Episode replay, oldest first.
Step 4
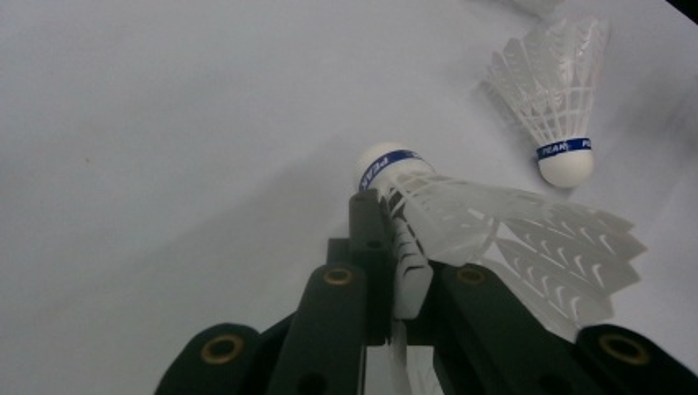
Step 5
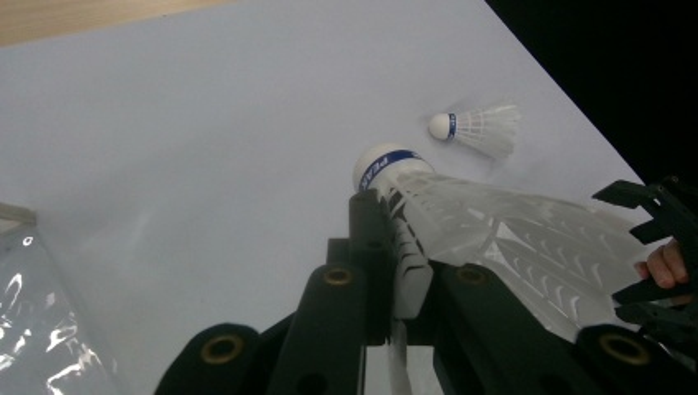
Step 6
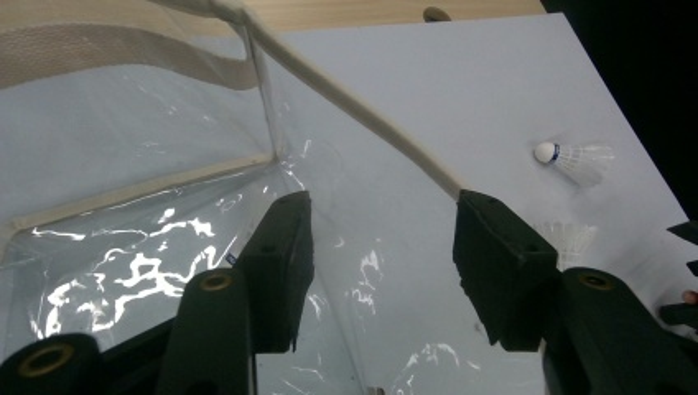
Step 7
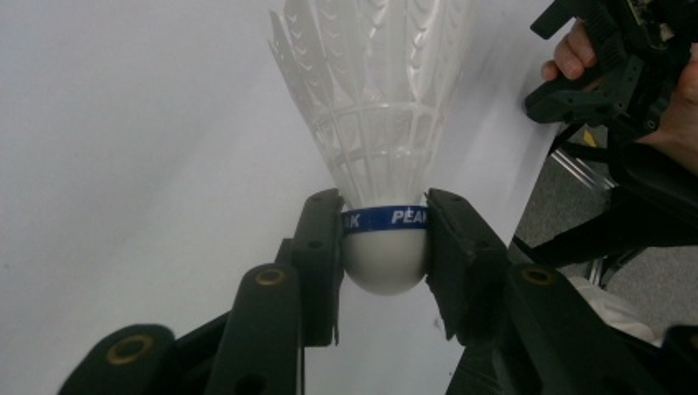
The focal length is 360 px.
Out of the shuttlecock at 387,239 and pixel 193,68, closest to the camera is the shuttlecock at 387,239.
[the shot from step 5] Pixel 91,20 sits 12.0 inches from the camera.
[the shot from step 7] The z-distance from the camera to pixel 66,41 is 8.4 inches.
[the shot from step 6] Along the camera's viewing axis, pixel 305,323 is 11.9 inches out.
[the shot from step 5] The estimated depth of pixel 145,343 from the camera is 9.0 inches.
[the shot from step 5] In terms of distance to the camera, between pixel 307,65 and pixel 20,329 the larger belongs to pixel 307,65.
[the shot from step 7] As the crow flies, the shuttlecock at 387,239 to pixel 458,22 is 2.3 inches.
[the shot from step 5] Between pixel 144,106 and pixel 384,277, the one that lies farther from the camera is pixel 144,106.
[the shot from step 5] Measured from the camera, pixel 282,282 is 10.6 inches away.
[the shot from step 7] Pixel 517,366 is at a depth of 2.7 inches.
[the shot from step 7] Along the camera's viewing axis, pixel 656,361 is 2.4 inches out.
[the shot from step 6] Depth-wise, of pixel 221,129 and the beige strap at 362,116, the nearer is the beige strap at 362,116.
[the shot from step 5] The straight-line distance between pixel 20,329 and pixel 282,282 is 6.2 inches.
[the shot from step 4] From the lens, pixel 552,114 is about 7.3 inches away.
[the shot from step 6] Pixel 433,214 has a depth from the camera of 15.0 inches.
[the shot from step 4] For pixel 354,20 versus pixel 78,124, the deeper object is pixel 354,20.
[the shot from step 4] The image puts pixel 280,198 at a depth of 6.1 inches.
